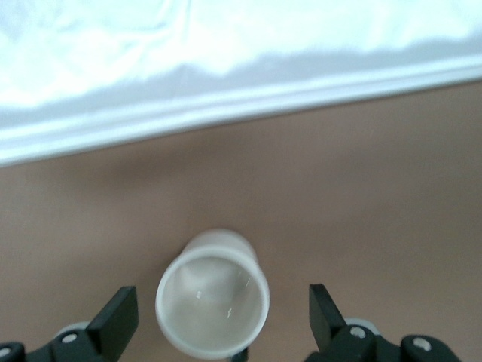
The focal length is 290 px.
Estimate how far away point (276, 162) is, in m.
0.322
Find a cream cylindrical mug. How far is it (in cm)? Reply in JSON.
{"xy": [213, 292], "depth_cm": 31.4}
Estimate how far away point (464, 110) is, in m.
0.319
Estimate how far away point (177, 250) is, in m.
0.324
